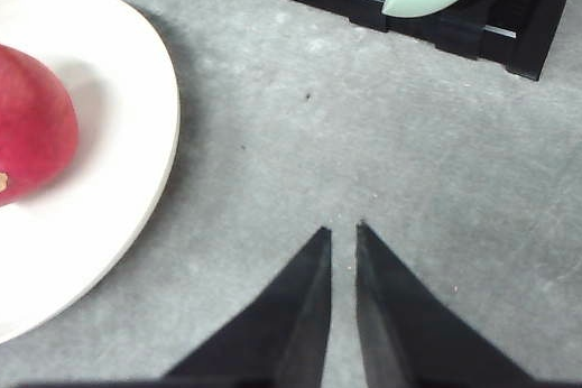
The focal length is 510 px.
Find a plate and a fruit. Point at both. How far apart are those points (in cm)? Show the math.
Plate: pixel (131, 134), depth: about 27.6 cm
Fruit: pixel (16, 125), depth: about 22.3 cm
Offset across the image: about 2.9 cm
Depth offset = 27.6 - 22.3 = 5.3 cm
Total distance = sqrt(offset across the image^2 + depth offset^2) = sqrt(2.9^2 + 5.3^2) = 6.0 cm
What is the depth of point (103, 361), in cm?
22.9
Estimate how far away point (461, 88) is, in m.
0.26
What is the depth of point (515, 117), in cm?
24.6
